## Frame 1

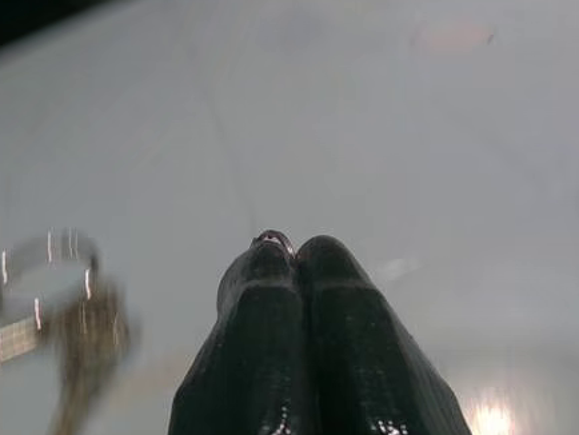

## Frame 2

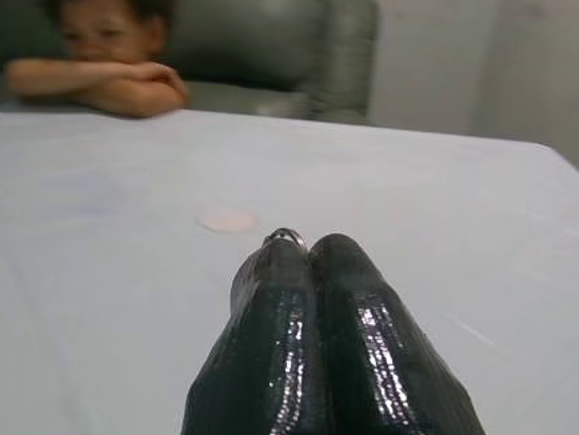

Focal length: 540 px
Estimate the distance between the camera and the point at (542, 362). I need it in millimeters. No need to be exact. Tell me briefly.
Somewhere near 296 millimeters.
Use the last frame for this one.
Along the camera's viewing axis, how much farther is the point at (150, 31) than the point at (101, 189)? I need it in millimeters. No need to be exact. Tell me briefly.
Roughly 363 millimeters farther from the camera.
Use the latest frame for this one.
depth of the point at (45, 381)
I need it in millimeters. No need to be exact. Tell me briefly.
244 millimeters, roughly.
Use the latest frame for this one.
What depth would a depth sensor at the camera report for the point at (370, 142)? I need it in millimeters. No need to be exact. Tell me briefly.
Around 836 millimeters.
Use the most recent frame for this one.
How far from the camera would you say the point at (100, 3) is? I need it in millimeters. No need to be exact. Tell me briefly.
Roughly 799 millimeters.
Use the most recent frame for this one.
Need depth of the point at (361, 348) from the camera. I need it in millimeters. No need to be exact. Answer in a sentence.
The point at (361, 348) sits about 66 millimeters away.
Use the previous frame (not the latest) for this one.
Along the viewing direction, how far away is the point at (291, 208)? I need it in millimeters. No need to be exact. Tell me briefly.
Close to 214 millimeters.
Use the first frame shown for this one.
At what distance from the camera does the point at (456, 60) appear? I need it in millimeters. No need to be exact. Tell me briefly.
Roughly 313 millimeters.
